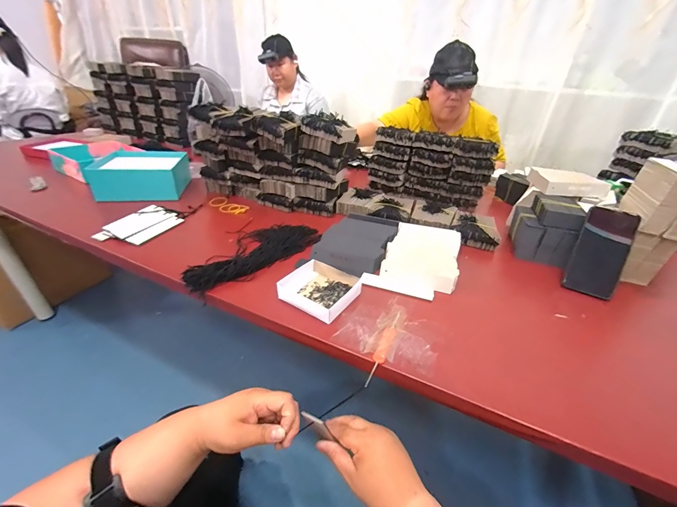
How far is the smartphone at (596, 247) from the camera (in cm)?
55.1
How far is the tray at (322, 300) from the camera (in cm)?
50.9
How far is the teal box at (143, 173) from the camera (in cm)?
85.8
